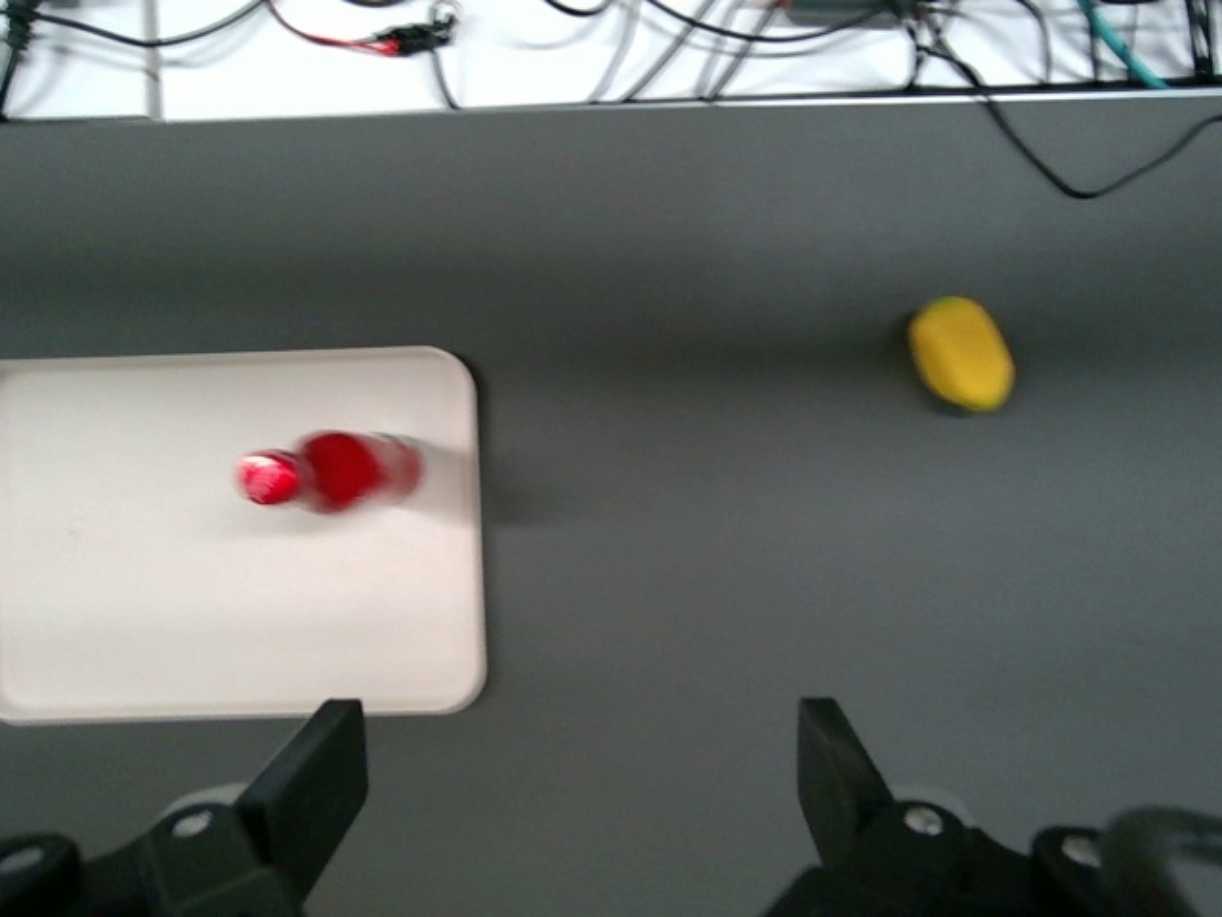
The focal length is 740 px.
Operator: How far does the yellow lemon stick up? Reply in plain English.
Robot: It stands 47 millimeters high.
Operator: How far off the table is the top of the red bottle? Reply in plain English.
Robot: It reaches 184 millimeters.
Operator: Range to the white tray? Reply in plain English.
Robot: Approximately 546 millimeters.
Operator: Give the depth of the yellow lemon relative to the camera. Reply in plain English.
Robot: Approximately 497 millimeters.
